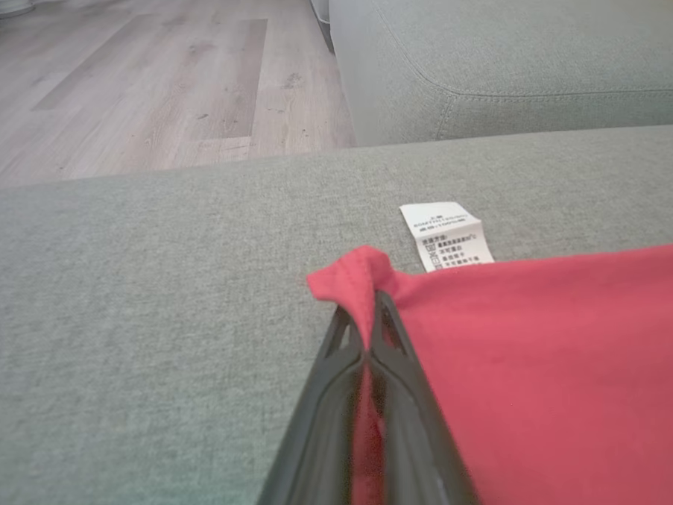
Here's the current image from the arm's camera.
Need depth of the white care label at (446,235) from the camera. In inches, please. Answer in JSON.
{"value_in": 5.9}
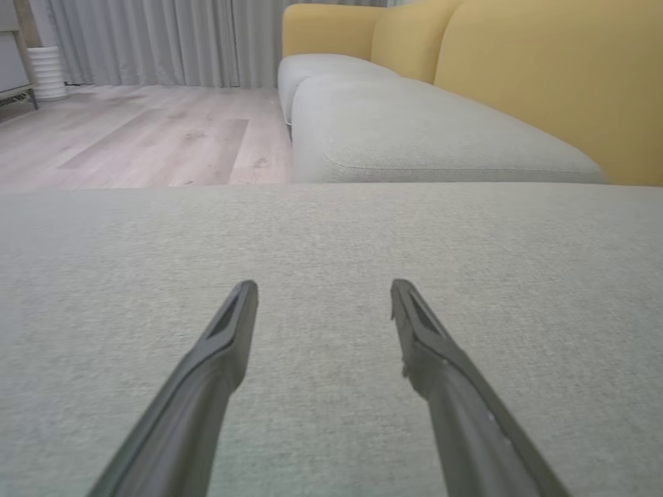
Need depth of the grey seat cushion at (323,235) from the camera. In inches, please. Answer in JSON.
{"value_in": 10.4}
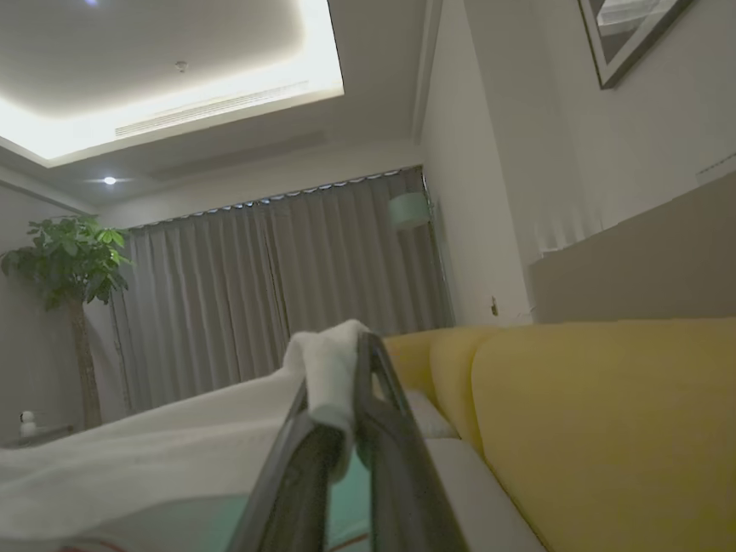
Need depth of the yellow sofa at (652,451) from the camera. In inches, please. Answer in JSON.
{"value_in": 16.3}
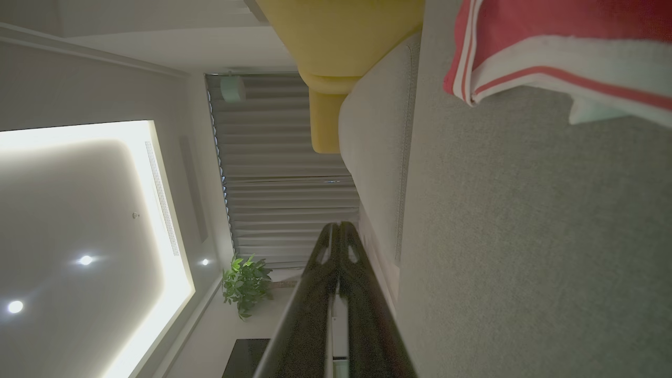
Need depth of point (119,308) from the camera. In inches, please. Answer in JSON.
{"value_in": 95.4}
